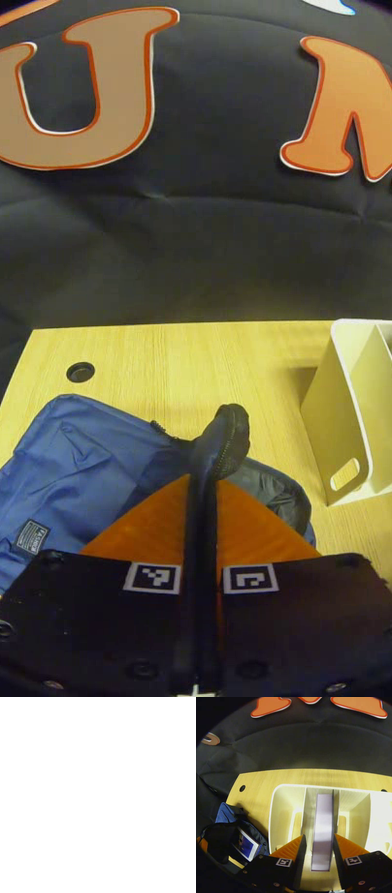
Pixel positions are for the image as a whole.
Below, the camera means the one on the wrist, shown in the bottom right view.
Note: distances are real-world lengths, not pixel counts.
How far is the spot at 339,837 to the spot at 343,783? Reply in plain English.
Estimated: 0.324 m.

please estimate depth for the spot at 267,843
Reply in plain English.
It's about 0.301 m away.

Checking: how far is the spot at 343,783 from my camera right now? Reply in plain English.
I'd estimate 0.366 m.

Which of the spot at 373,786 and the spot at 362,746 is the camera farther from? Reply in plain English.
The spot at 373,786 is deeper.

